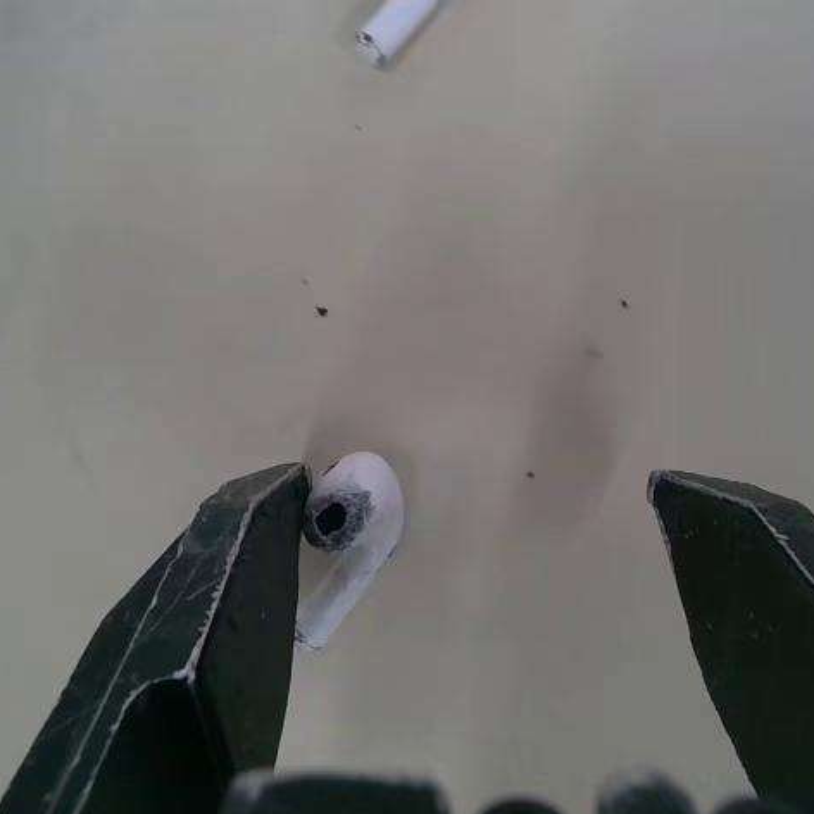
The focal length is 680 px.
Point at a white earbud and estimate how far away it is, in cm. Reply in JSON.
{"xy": [356, 504], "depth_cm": 10.3}
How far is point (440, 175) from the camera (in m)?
0.114
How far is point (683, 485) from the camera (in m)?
0.092
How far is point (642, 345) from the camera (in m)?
0.115
